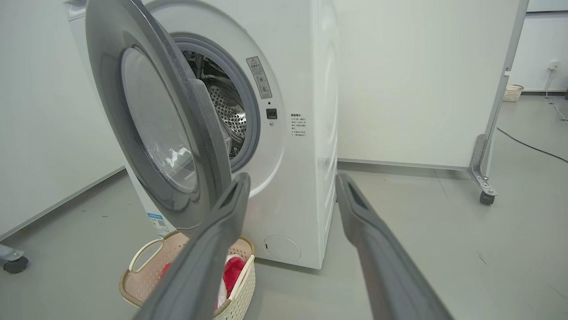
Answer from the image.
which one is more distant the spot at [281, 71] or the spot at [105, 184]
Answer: the spot at [105, 184]
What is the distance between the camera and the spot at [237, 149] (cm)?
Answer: 51.2 centimetres
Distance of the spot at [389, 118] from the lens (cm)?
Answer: 88.3 centimetres
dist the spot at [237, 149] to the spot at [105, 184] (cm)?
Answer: 121.8 centimetres
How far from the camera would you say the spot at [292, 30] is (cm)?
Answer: 34.5 centimetres
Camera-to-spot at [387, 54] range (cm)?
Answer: 78.8 centimetres
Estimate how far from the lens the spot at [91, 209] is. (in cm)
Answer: 102.4 centimetres
